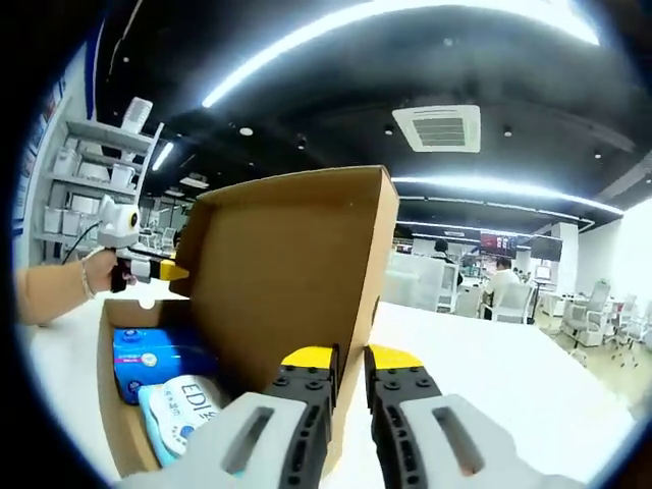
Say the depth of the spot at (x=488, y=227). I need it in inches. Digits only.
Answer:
181.6
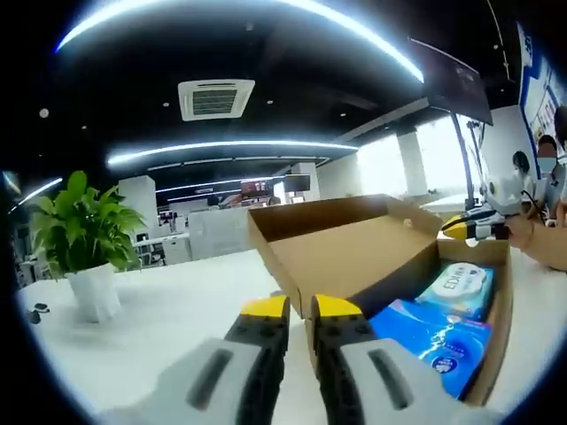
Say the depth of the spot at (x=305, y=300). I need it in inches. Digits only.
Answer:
6.3
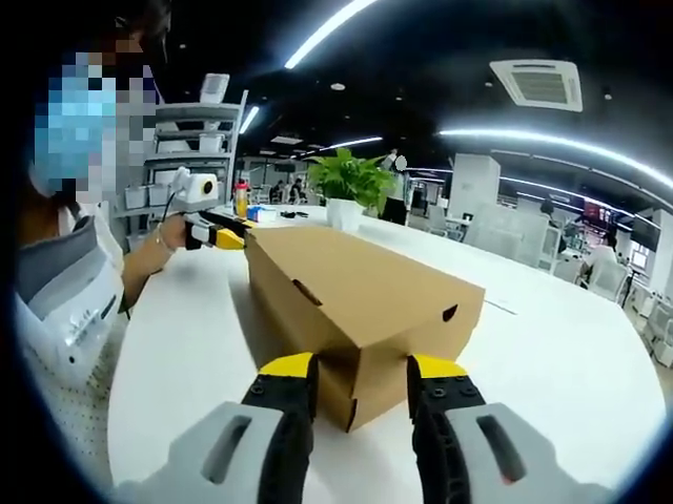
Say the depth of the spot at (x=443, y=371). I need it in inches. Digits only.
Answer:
3.4
